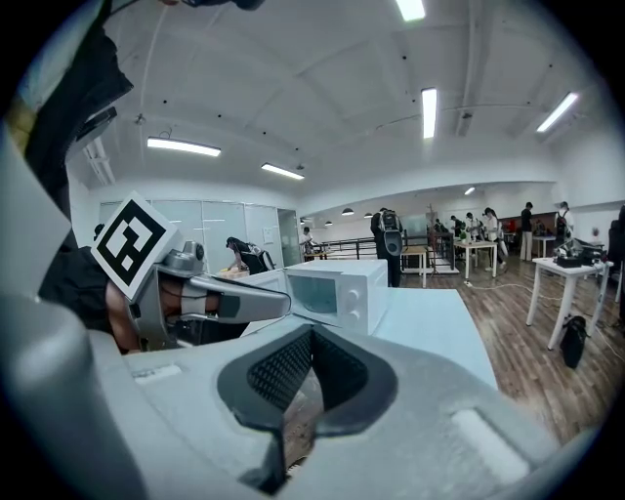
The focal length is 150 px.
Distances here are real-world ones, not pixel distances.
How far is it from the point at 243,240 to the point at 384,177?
402.1 centimetres

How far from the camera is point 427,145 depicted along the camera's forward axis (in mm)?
2606

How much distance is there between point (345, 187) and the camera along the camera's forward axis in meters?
4.129

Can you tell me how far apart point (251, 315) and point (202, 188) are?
3.921 meters

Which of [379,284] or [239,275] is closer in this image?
[379,284]

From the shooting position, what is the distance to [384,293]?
1.957 feet

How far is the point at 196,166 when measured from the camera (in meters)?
2.576

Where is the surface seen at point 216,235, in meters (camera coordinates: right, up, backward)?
(-2.254, 0.356, -2.973)

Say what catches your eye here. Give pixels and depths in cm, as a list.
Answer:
- white microwave (338,289): 53.1 cm

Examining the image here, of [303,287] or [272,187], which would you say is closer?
[303,287]

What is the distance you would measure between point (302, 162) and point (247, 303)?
4742 mm

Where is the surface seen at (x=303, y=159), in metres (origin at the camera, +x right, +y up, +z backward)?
(-0.352, 2.685, -3.880)

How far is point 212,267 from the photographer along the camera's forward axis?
2.858 metres

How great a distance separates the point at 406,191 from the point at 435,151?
49.79 inches

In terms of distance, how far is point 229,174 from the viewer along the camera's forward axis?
3251 mm

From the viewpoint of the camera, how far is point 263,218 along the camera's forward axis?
4038mm

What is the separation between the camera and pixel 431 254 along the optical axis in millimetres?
3445
